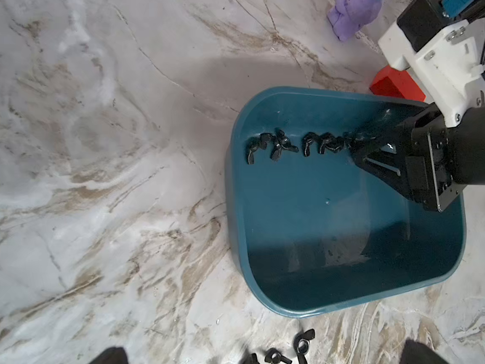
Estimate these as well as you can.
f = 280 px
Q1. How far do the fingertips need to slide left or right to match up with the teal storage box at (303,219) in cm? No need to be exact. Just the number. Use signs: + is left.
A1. -4

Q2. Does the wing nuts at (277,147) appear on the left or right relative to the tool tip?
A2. right

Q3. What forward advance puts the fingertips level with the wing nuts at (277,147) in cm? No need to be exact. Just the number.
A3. 20

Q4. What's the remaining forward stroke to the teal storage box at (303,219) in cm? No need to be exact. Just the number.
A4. 18

